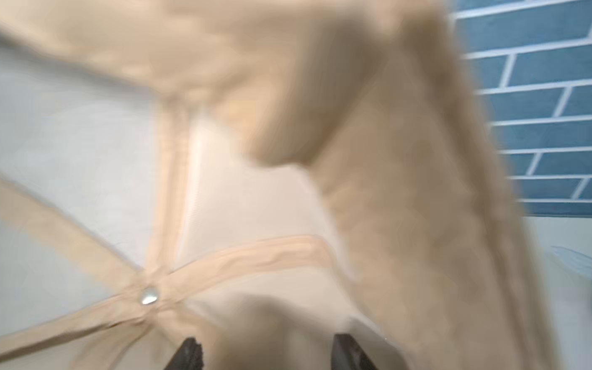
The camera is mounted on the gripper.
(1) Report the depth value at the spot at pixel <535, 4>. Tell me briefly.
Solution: Along the camera's viewing axis, the spot at pixel <535, 4> is 31 centimeters out.
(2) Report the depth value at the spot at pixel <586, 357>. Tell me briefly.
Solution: Along the camera's viewing axis, the spot at pixel <586, 357> is 32 centimeters out.
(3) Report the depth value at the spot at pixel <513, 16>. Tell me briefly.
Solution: Along the camera's viewing axis, the spot at pixel <513, 16> is 32 centimeters out.
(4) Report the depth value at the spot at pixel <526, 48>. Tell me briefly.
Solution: Along the camera's viewing axis, the spot at pixel <526, 48> is 34 centimeters out.
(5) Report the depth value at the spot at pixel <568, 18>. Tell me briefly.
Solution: Along the camera's viewing axis, the spot at pixel <568, 18> is 31 centimeters out.
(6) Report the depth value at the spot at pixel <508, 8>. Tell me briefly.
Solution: Along the camera's viewing axis, the spot at pixel <508, 8> is 32 centimeters out.
